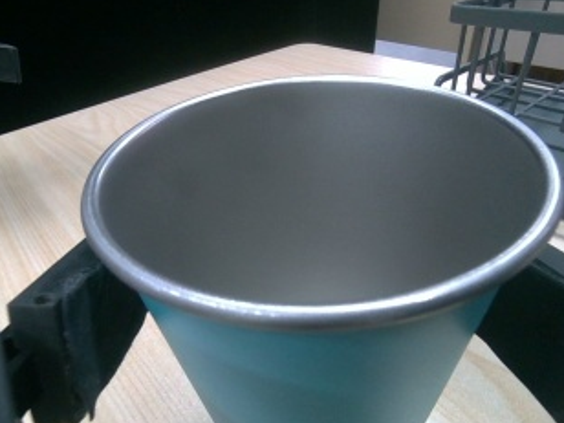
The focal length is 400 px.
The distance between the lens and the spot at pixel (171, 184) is 3.4 inches.
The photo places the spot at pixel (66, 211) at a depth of 10.7 inches.
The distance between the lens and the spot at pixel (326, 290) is 4.9 inches.
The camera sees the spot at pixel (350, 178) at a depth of 4.0 inches.
